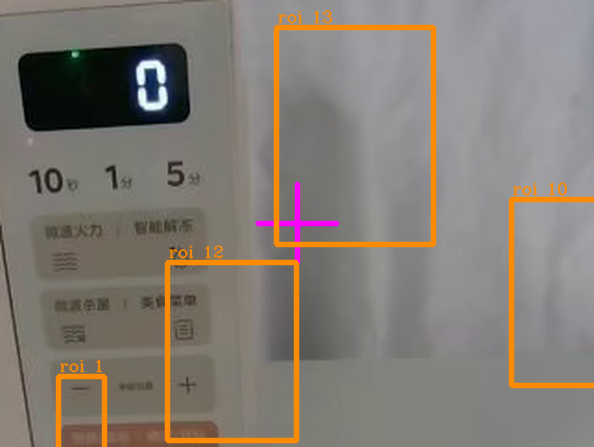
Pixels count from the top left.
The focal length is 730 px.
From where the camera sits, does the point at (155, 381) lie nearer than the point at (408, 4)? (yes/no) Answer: Yes
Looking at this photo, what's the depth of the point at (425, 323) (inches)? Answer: The depth is 25.0 inches.
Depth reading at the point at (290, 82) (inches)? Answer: Close to 22.8 inches.
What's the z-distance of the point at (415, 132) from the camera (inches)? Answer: It's roughly 23.5 inches from the lens.
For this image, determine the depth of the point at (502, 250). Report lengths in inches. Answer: I'd estimate 24.6 inches.
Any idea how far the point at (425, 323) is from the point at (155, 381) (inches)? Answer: My estimate is 16.3 inches.
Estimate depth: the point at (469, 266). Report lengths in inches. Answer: About 24.6 inches from the camera.
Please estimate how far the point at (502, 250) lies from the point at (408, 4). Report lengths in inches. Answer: Straight line: 8.2 inches.
